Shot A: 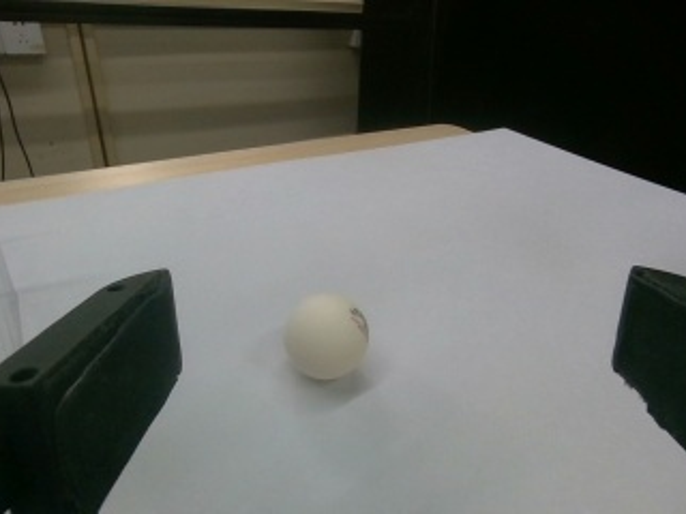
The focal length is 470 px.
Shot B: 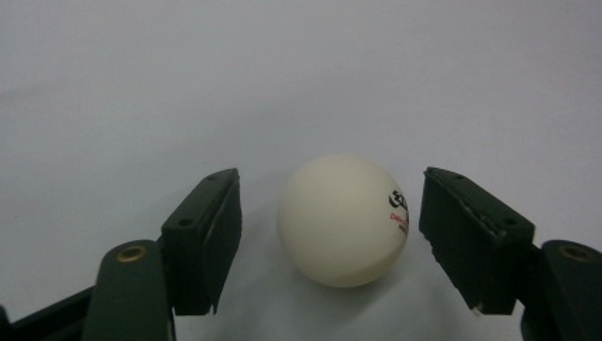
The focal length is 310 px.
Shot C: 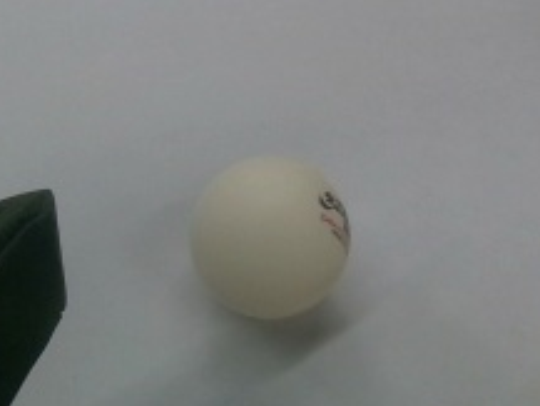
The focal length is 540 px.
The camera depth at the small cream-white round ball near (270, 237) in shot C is 12.0 cm.
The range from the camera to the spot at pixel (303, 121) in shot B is 14.5 cm.
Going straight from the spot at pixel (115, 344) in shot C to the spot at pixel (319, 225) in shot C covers 6.0 cm.
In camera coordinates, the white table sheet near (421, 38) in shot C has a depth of 24.5 cm.
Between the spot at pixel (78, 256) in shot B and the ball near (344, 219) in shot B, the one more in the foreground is the ball near (344, 219) in shot B.
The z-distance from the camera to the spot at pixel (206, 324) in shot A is 25.2 cm.
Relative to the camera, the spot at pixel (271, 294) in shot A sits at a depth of 27.9 cm.
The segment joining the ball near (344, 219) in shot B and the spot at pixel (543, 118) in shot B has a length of 14.4 cm.
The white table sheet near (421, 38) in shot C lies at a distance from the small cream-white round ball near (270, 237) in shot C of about 16.5 cm.
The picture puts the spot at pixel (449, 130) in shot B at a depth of 14.9 cm.
